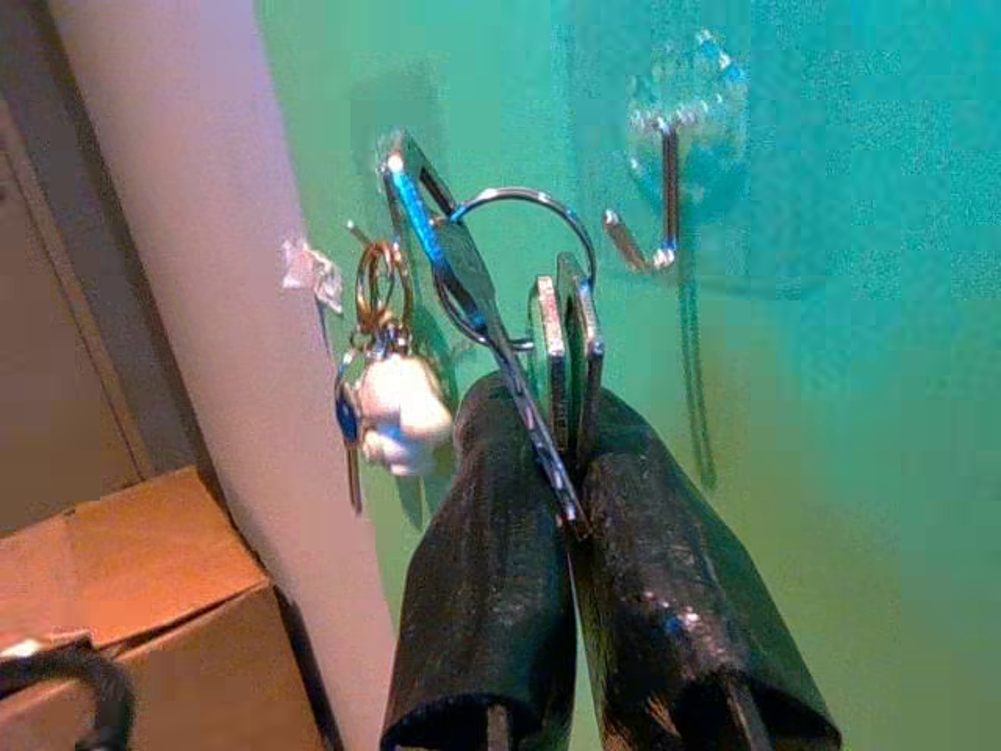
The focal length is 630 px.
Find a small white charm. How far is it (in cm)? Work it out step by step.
Location: (409, 421)
Endpoints: (399, 355), (410, 475)
Size in the image = sqrt((410 - 399)**2 + (475 - 355)**2) = 121 px
True size ~ 4.0 cm
Depth = focal length * true size / size in the image = 630 * 4.0 / 121 = 20.8 cm
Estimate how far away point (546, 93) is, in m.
0.14
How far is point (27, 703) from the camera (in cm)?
59.2
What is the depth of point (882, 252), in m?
0.09
